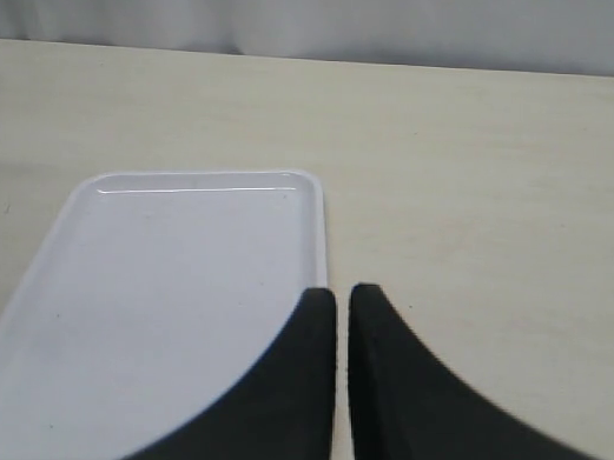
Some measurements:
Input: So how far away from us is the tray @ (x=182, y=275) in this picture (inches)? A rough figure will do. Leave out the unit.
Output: 16
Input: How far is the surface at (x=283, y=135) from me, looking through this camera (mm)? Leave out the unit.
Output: 560
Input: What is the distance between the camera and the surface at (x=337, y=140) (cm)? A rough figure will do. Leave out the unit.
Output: 55
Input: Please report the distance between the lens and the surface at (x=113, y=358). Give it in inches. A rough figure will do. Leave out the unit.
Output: 14
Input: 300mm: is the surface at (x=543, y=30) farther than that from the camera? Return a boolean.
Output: True
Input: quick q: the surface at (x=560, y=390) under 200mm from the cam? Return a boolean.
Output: False
